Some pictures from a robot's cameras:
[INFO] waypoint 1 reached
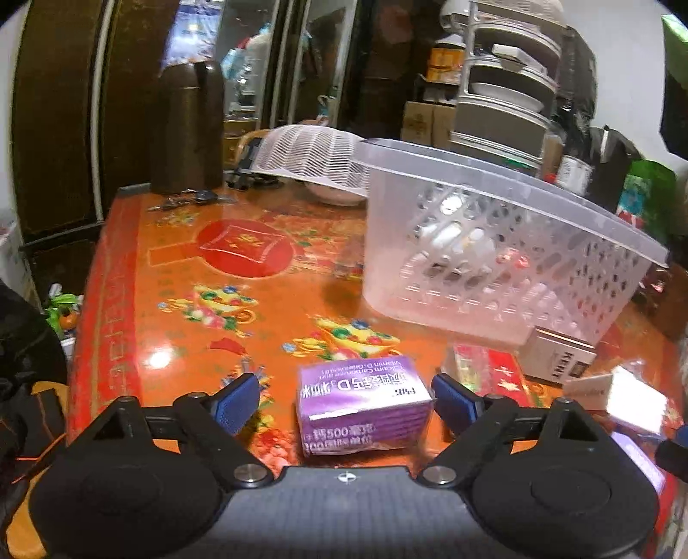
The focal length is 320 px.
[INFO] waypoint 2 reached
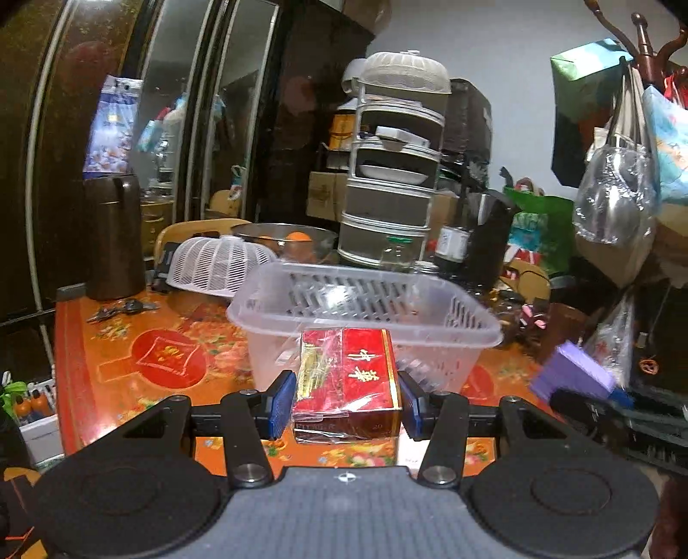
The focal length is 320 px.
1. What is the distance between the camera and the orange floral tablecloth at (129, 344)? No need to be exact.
41 centimeters.
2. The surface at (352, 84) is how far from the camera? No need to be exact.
132 centimeters.
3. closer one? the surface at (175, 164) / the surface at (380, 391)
The surface at (380, 391).
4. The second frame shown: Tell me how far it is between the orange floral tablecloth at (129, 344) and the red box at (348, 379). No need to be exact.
43 centimeters.
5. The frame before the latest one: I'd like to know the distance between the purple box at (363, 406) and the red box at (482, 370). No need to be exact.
9 centimeters.
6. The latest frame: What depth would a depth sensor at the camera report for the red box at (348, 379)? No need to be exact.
13 centimeters.
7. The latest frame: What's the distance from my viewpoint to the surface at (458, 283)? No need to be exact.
61 centimeters.
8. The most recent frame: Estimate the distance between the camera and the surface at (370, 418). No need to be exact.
12 centimeters.
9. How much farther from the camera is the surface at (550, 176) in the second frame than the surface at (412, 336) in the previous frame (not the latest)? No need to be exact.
86 centimeters.
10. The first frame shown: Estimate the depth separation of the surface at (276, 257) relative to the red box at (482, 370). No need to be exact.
15 centimeters.
